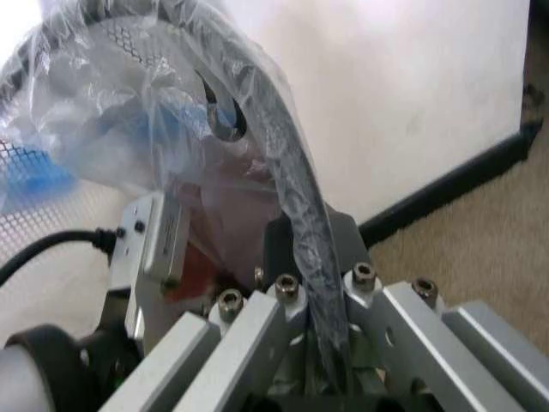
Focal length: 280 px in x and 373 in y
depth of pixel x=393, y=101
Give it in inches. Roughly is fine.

About 16 inches.

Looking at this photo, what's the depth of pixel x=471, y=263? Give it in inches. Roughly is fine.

About 17 inches.

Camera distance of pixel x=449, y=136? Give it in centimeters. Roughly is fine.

About 45 centimeters.

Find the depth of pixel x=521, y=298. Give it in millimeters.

About 384 millimeters.

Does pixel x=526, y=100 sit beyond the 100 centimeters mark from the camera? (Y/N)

N.

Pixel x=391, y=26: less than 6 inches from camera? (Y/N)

N.

